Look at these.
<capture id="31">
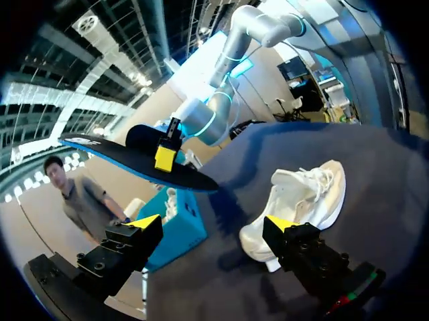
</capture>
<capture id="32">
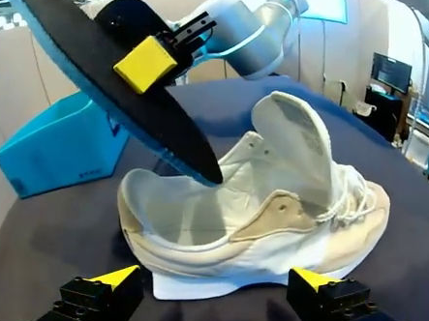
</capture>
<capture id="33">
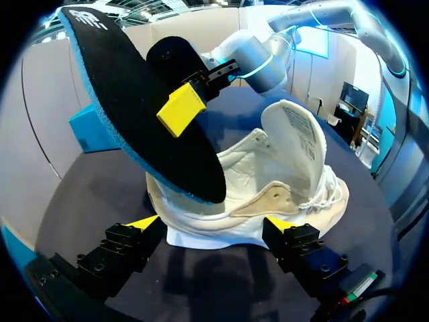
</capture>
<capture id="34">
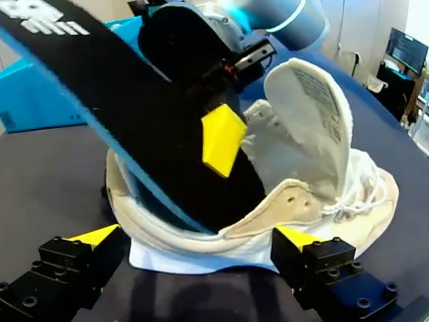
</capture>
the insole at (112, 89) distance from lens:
0.083 meters
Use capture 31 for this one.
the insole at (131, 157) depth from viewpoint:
0.162 meters
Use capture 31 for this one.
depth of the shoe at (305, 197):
0.204 meters
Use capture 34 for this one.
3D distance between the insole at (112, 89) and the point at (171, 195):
0.056 meters
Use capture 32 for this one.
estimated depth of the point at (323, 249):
0.146 meters
